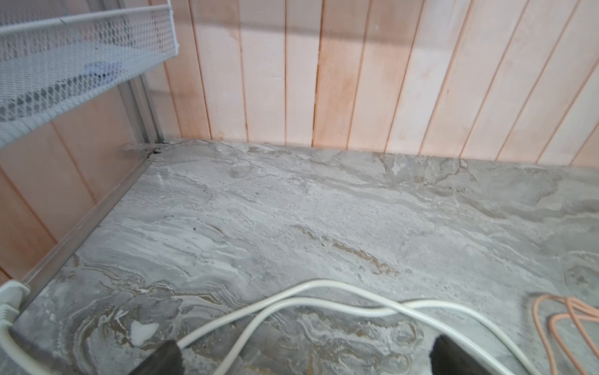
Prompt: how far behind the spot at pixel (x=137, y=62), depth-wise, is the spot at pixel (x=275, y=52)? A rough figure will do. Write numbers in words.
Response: Fourteen centimetres

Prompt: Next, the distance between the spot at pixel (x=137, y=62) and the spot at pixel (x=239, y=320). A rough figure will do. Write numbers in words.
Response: Twenty-six centimetres

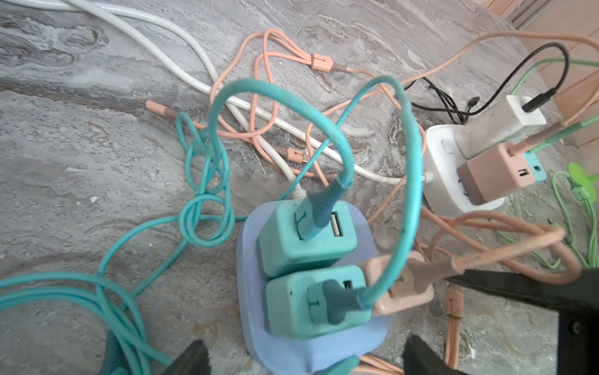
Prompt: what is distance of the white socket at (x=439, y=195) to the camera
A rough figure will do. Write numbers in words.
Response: Twenty-five centimetres

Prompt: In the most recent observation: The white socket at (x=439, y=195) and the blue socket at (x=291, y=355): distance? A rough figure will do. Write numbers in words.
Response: Twenty centimetres

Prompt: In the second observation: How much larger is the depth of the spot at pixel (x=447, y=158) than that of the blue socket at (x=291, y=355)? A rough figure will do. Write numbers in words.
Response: Twelve centimetres

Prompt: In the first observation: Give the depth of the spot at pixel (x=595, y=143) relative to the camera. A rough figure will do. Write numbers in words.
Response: Forty-five centimetres

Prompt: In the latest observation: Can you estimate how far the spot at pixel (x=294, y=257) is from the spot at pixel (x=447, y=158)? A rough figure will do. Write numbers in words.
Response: Twenty-two centimetres

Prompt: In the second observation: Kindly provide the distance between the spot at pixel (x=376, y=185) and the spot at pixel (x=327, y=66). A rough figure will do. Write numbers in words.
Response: Thirteen centimetres

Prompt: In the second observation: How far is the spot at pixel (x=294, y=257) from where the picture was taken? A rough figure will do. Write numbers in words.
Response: Eleven centimetres

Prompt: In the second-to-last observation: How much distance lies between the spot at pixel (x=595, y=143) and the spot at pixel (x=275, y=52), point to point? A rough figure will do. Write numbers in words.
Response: Fifty-nine centimetres

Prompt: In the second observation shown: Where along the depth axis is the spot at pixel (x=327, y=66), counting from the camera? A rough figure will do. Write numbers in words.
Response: Twenty-eight centimetres

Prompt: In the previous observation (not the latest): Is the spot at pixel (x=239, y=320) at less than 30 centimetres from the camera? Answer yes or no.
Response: Yes

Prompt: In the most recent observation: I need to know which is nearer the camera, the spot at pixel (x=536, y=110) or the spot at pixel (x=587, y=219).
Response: The spot at pixel (x=536, y=110)

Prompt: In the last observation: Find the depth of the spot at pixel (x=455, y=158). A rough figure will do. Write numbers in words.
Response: Twenty-seven centimetres

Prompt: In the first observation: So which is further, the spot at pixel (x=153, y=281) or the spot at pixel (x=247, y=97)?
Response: The spot at pixel (x=247, y=97)

